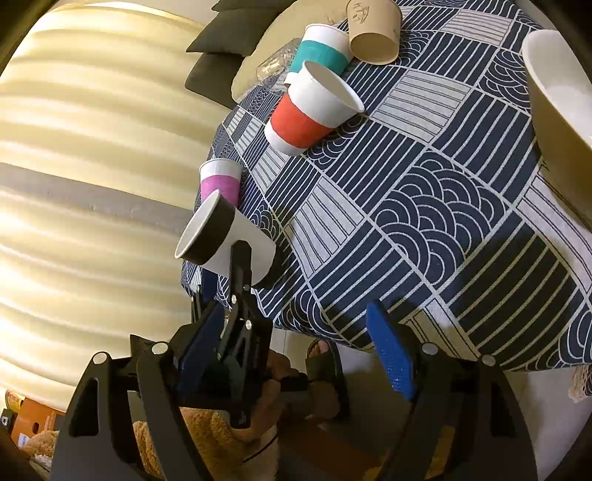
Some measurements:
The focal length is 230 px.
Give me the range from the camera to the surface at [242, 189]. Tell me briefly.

The distance from the camera to the surface at [242, 189] is 352 millimeters.

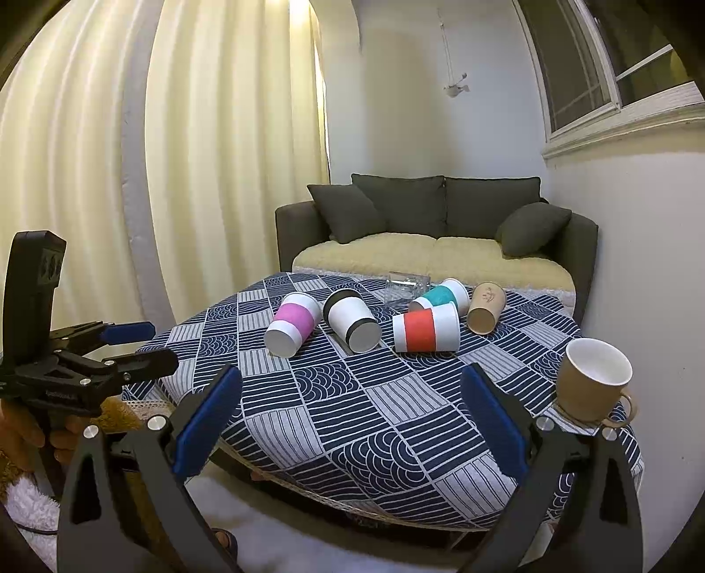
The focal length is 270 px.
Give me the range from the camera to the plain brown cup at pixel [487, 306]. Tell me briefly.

The distance from the camera to the plain brown cup at pixel [487, 306] is 392 millimeters.

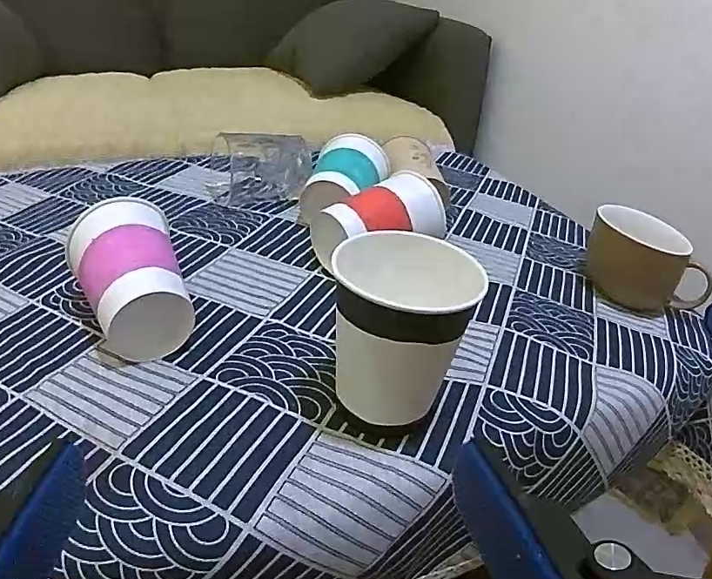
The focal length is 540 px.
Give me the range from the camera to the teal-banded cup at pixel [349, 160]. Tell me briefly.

The distance from the camera to the teal-banded cup at pixel [349, 160] is 482 millimeters.

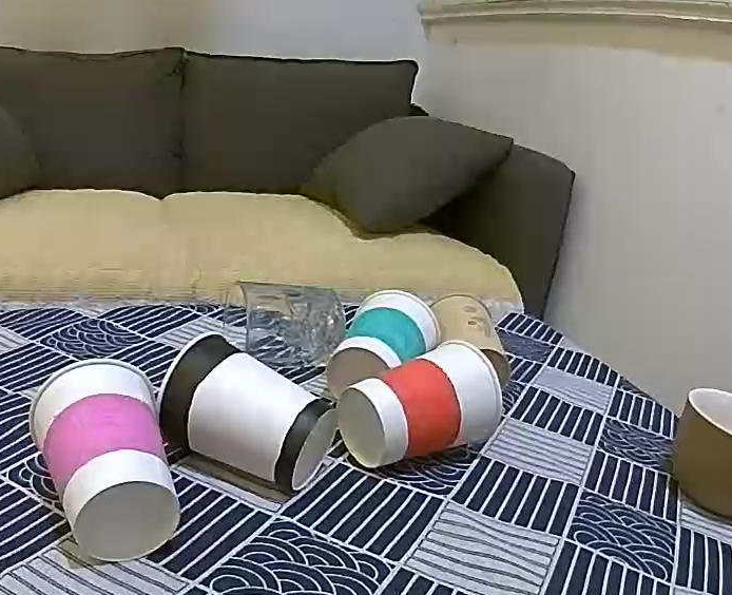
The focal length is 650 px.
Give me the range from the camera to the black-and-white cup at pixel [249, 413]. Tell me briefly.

The distance from the camera to the black-and-white cup at pixel [249, 413] is 354 millimeters.

